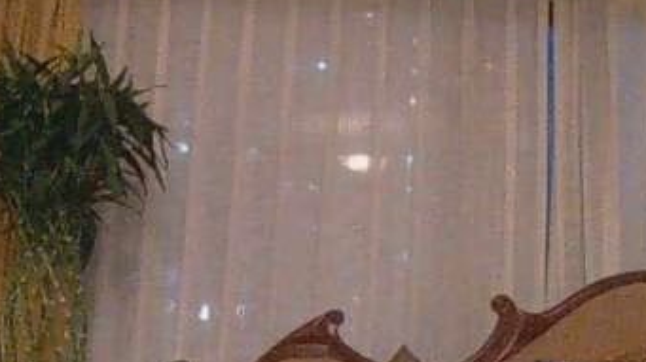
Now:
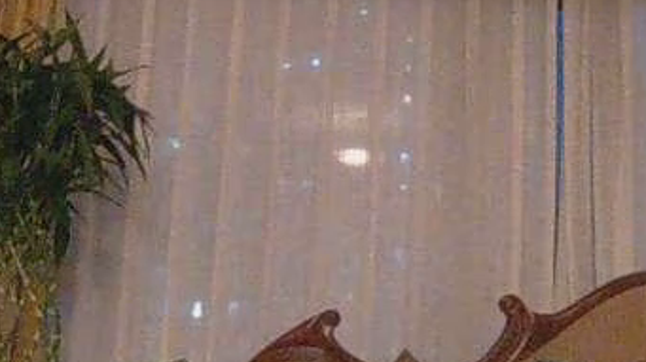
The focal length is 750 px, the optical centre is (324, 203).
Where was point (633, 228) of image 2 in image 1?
[621, 231]
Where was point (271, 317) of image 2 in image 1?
[281, 316]
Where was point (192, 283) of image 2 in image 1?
[205, 285]
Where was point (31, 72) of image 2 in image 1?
[60, 93]
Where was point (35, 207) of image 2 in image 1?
[63, 216]
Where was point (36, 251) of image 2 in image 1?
[65, 256]
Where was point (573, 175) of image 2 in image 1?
[564, 181]
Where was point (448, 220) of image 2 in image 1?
[446, 225]
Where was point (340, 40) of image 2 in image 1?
[343, 56]
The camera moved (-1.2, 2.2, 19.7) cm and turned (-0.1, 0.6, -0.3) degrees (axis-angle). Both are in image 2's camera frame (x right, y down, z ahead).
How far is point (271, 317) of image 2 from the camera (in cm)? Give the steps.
Match in image 1: (281, 316)
Lens distortion: small
Corrected for the turn = (281, 316) rotated by (0.1, -0.6, 0.3) degrees = (273, 314)
Shift in y = 314 - 317 = -3 px, too small to triangulate
Estimated depth ~ 296.7 cm
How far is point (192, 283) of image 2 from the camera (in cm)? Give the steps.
Match in image 1: (205, 285)
Lens distortion: small
Corrected for the turn = (205, 285) rotated by (0.1, -0.6, 0.3) degrees = (197, 283)
Shift in x = 197 - 192 = 5 px, too small to triangulate
Estimated depth ~ 298.8 cm
